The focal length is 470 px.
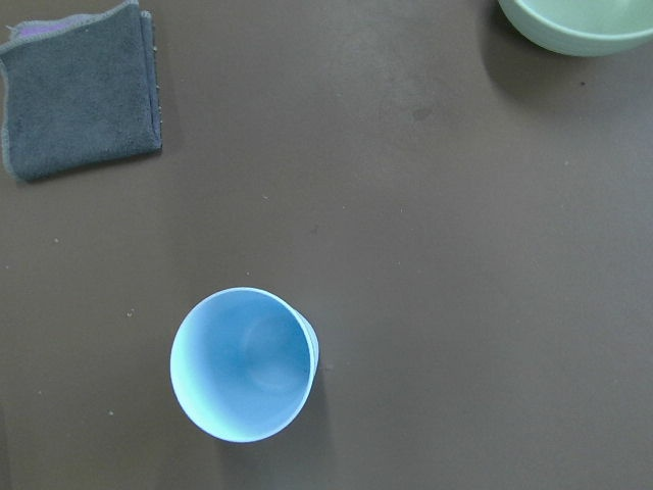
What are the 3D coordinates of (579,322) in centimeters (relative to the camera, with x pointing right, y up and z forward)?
(16.0, -5.0, 30.0)

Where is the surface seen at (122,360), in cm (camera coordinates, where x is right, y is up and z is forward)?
(-14.6, -8.4, 33.7)

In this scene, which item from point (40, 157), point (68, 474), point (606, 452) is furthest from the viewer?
point (40, 157)

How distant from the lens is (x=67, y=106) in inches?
14.33

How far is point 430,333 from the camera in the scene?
31.2 cm

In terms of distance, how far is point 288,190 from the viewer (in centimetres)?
34.0

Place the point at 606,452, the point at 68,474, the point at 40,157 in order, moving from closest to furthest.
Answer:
1. the point at 606,452
2. the point at 68,474
3. the point at 40,157

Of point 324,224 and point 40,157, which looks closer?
point 324,224

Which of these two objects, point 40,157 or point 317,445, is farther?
point 40,157

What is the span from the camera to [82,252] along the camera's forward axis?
355 millimetres

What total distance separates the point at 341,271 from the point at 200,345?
10.7cm

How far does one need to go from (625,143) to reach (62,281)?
41.0cm

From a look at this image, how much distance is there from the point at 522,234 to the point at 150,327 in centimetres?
26.6

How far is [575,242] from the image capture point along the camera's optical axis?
1.010 ft

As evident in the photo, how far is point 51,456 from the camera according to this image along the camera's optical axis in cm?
33.3

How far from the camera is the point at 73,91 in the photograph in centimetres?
36.5

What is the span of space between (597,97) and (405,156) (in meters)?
0.135

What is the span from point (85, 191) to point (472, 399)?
31.8 centimetres

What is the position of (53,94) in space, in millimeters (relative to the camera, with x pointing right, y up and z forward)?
(-214, 116, 368)

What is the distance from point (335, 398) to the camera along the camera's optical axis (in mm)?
314

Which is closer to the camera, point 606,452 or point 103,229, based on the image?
point 606,452

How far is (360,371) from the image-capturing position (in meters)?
0.314

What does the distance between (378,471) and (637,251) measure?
8.58 inches
